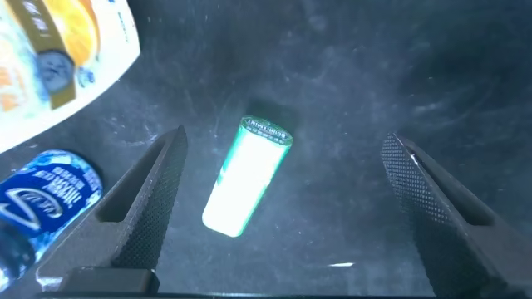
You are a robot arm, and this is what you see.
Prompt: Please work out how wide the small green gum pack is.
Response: approx. 3.0 cm

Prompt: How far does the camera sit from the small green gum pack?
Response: approx. 15.8 cm

